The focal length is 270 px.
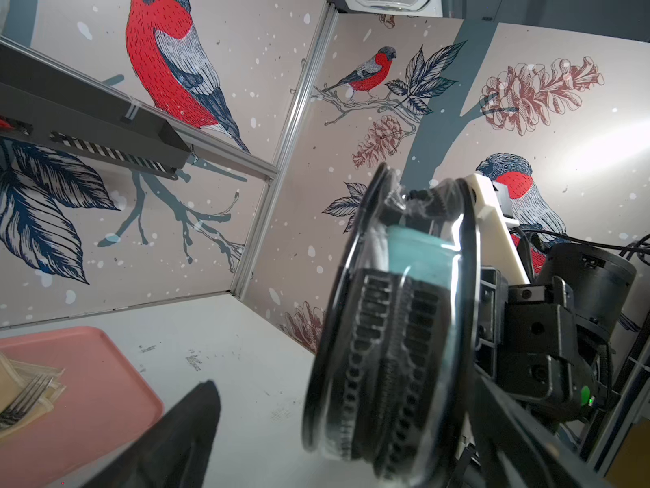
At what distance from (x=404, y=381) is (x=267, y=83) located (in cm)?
89.6

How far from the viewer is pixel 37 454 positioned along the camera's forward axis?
356 millimetres

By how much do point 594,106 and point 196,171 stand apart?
3.128 feet

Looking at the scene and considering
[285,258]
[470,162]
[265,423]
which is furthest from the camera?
[285,258]

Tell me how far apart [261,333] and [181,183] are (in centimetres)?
42.7

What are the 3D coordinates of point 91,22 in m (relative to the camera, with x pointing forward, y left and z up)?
(0.490, 0.397, 0.355)

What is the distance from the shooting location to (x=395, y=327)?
0.084m

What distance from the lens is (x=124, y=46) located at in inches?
21.03

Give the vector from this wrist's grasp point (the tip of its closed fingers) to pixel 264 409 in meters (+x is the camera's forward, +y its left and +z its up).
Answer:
(0.447, 0.121, -0.250)

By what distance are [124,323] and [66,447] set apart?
29.2 cm

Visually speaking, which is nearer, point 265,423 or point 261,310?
point 265,423

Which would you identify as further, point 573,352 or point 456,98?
point 456,98

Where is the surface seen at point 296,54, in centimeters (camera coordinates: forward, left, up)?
(85.7, 8.6, 55.6)

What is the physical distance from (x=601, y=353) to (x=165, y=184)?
0.806 m

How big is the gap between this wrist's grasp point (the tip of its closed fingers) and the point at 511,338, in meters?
0.117

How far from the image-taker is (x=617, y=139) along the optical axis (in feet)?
1.777

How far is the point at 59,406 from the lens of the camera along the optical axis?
0.417m

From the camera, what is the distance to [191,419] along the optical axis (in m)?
0.080

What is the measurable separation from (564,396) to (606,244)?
2.145 ft

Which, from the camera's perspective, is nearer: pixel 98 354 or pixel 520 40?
pixel 98 354

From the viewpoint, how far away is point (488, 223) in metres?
0.194

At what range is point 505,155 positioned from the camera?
25.06 inches

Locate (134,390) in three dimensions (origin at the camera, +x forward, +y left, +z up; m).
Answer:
(0.481, 0.314, -0.226)

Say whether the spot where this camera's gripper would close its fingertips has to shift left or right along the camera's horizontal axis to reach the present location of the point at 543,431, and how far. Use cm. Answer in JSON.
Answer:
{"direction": "right", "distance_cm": 4.9}

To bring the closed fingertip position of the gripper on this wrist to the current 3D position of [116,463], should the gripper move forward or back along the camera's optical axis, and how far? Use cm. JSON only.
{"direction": "back", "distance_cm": 3.1}

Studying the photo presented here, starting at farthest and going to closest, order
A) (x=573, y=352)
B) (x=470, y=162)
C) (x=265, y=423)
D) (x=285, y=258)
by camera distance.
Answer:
(x=285, y=258), (x=470, y=162), (x=265, y=423), (x=573, y=352)

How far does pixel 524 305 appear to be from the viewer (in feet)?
0.515
